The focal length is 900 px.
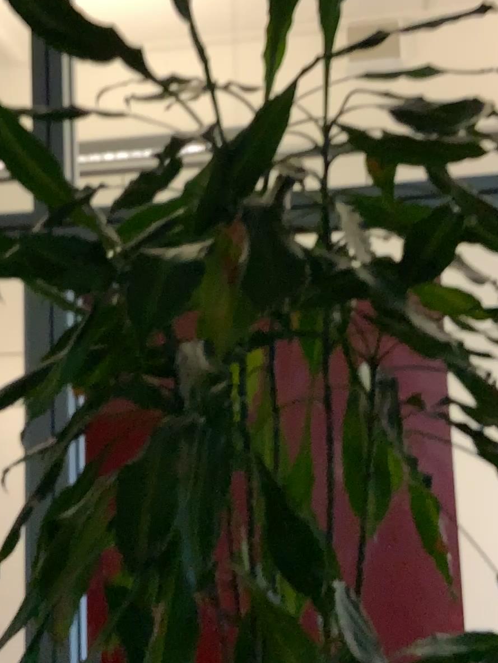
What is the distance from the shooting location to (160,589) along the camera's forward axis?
0.78 m

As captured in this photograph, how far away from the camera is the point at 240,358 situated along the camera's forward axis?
1012 mm

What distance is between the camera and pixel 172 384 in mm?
1009

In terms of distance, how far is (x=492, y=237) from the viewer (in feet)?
3.37

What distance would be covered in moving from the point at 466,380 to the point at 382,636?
131 cm

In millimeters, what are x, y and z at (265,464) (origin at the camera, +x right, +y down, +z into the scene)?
(20, 162, 1106)

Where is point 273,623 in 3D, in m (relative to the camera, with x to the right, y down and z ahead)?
(0.02, 0.30, 0.92)

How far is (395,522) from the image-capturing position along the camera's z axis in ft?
7.08

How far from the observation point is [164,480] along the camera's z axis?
2.80 feet

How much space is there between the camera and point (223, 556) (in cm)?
105

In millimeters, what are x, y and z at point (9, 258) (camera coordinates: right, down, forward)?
(-276, -84, 1028)

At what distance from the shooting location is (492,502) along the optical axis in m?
3.84

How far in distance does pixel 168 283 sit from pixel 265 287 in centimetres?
14

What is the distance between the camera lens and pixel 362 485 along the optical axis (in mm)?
1378
